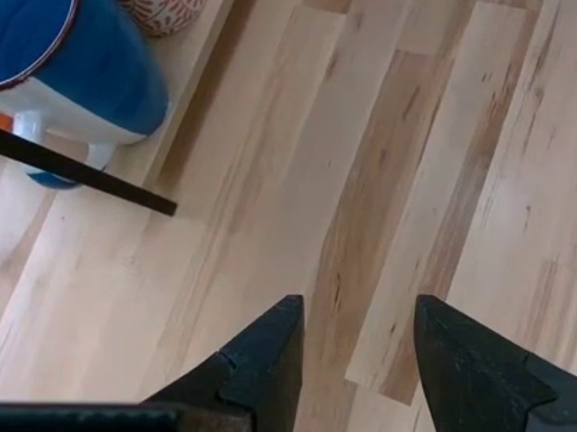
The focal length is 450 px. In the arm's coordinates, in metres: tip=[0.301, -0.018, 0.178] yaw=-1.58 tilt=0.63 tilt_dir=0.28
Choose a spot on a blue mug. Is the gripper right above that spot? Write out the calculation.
Blue mug: at (34, 44)
Where the gripper would land: (403, 340)
Gap right in the picture ~ -0.189 m
Gap up in the picture ~ 0.159 m
Picture right, in the arm's axes = (cos(yaw), sin(yaw)) = (cos(-1.58), sin(-1.58)) = (-0.009, -1.000)
Picture up, in the arm's axes = (-sin(yaw), cos(yaw)) = (1.000, -0.009)
Move = gap right * picture right + gap up * picture up = -0.189 * (-0.009, -1.000) + 0.159 * (1.000, -0.009) = (0.161, 0.188) m
New position = tip + move = (0.301, -0.018) + (0.161, 0.188) = (0.462, 0.170) m
Distance to move = sqrt(0.161**2 + 0.188**2) = 0.248 m
Lined up (within 0.02 m)? 0.248 >= 0.02, so no
